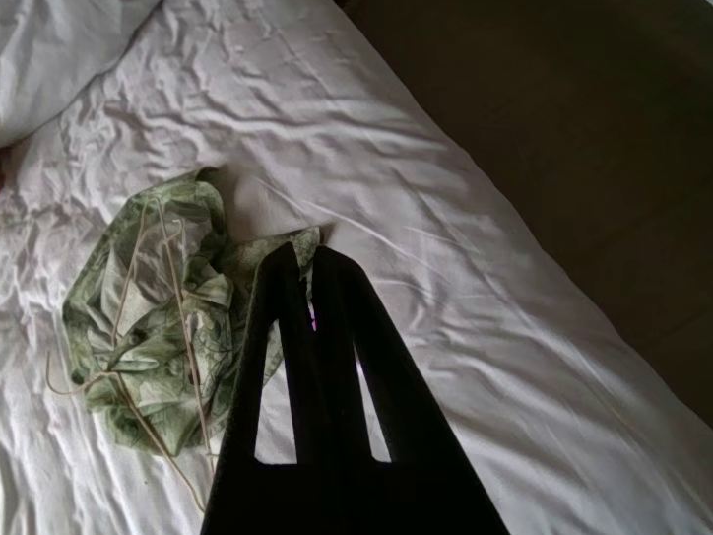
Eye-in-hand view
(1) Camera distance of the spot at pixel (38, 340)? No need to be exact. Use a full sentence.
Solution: The spot at pixel (38, 340) sits 868 mm from the camera.
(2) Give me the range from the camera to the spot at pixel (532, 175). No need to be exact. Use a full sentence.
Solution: Measured from the camera, the spot at pixel (532, 175) is 1488 mm away.
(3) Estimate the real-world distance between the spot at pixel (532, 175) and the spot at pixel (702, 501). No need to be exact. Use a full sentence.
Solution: From the spot at pixel (532, 175) to the spot at pixel (702, 501) it is 987 mm.
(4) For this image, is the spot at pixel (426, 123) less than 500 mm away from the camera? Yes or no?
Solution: no
